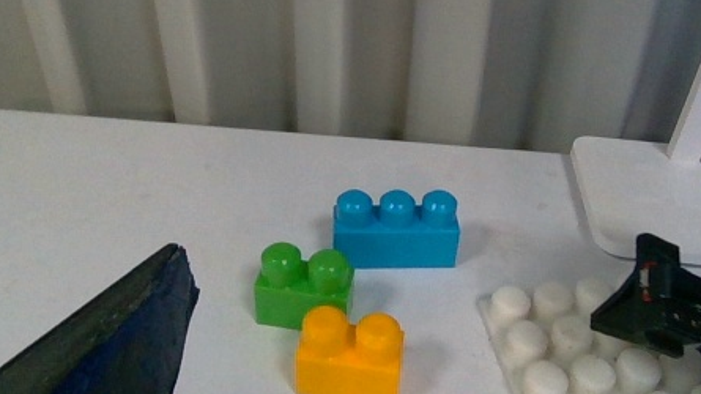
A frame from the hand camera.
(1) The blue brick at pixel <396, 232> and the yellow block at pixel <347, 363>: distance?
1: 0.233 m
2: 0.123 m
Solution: 2
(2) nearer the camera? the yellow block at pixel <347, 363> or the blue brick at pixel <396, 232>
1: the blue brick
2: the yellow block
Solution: 2
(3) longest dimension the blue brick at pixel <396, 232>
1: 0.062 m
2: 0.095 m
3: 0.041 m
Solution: 2
